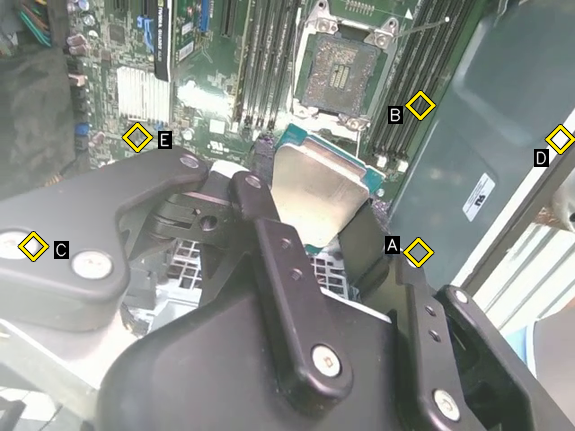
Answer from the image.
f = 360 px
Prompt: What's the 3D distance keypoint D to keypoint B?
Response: 15.2 centimeters

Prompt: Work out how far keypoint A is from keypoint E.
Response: 27.3 centimeters

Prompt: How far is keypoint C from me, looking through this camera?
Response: 6.0 centimeters

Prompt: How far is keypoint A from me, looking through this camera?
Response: 29.3 centimeters

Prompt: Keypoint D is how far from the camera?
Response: 16.6 centimeters

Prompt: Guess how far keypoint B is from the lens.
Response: 30.6 centimeters

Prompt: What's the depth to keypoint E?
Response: 33.4 centimeters

